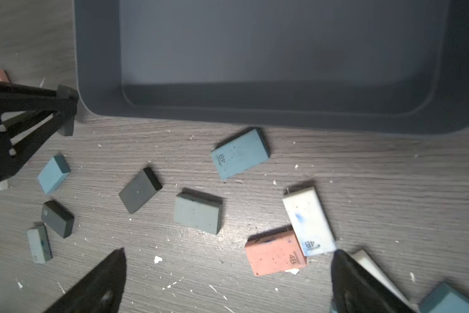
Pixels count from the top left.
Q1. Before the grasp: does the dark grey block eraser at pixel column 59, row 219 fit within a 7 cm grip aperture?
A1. Yes.

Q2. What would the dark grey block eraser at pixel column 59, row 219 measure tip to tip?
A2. Roughly 5 cm.

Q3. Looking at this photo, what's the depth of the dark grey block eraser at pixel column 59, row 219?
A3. Roughly 26 cm.

